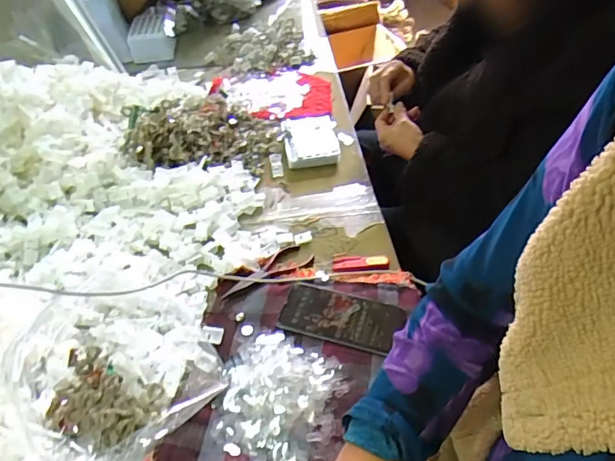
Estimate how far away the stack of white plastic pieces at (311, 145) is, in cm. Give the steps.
Edge pixels: (284, 148), (339, 141)
Physical size across the line of sight ≈ 10.6 cm
Apparent size = √((339 - 284)² + (148 - 141)²) = 55 px
Focal length ≈ 490 px
Distance = focal length · physical size / apparent size = 490 · 10.6 / 55 = 94.4 cm
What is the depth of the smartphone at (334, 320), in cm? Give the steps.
Edge pixels: (287, 297), (401, 327)
Physical size across the line of sight ≈ 15.5 cm
Apparent size = √((401 - 287)² + (327 - 297)²) = 118 px
Distance = focal length · physical size / apparent size = 490 · 15.5 / 118 = 64.4 cm
